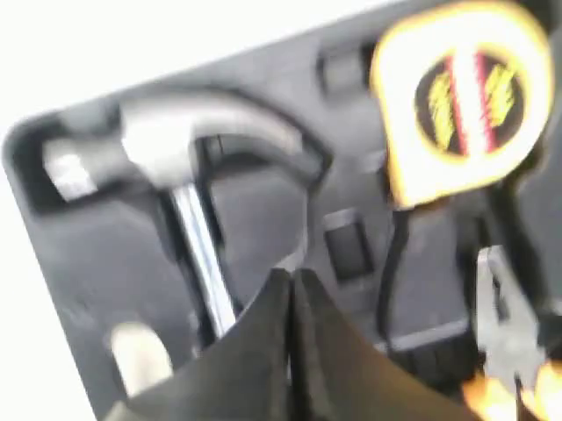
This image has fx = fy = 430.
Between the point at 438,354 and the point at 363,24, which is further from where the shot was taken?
The point at 438,354.
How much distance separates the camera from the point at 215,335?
17.8 centimeters.
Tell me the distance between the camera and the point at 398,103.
15.7 centimeters.
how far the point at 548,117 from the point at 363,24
7.6 centimeters.
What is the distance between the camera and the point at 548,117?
15.9 centimeters.
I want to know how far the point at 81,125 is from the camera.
16.2 centimeters.
